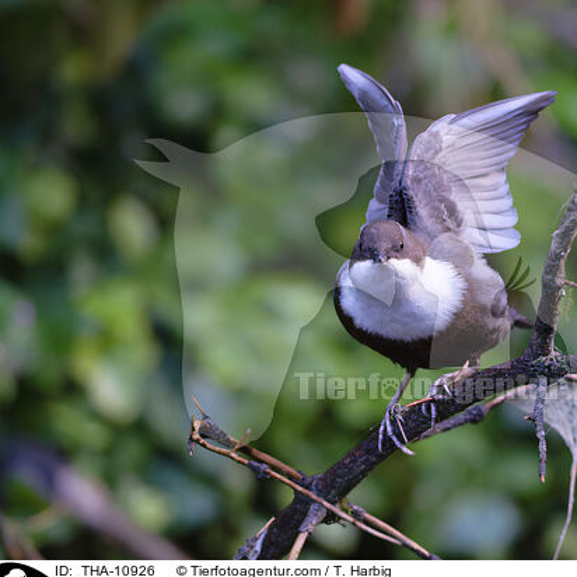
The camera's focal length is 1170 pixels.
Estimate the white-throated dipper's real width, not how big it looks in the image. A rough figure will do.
~62 mm
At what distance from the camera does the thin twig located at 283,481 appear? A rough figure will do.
~469 mm
